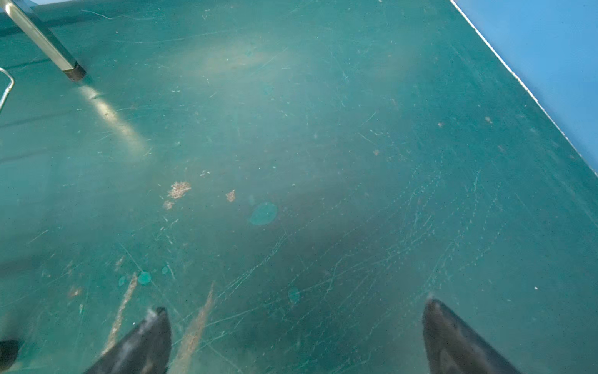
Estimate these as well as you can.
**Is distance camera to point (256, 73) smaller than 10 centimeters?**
no

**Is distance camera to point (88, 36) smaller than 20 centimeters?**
no

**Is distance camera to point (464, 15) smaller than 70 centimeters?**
yes

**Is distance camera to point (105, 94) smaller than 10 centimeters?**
no

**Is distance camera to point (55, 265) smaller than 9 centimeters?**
no

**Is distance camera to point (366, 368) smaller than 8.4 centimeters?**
no

